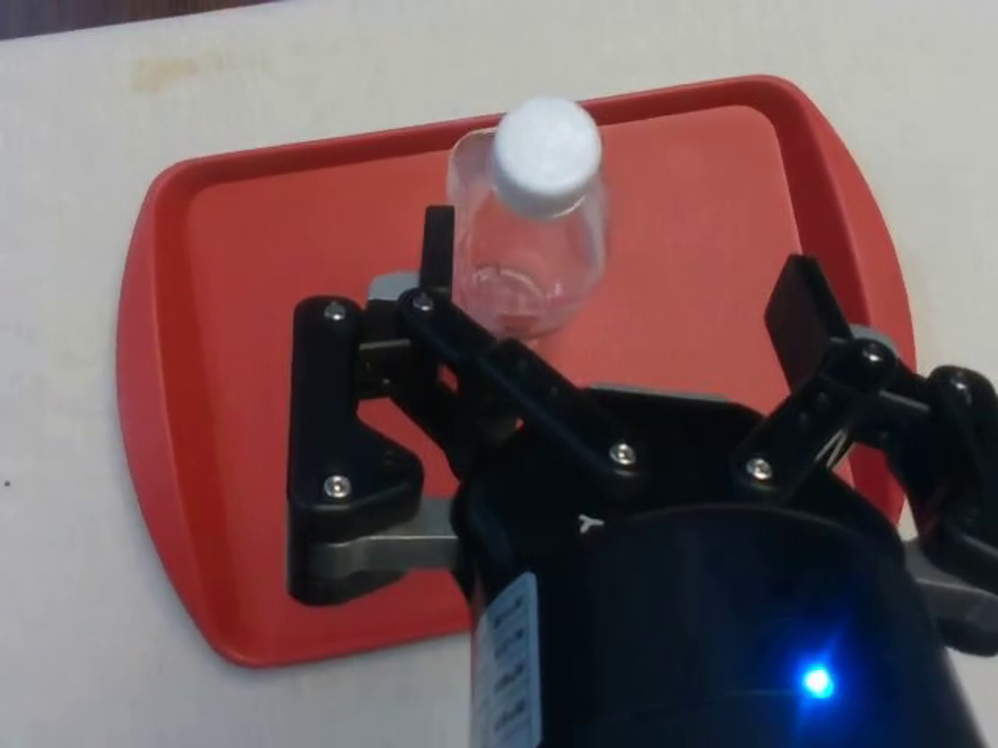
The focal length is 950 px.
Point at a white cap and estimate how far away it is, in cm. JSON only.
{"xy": [546, 148], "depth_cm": 27.7}
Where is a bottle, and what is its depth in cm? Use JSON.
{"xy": [524, 186], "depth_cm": 27.7}
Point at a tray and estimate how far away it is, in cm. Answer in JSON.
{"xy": [729, 175], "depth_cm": 51.8}
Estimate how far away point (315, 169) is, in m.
0.509
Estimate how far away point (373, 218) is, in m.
0.507
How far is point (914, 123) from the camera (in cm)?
52.7
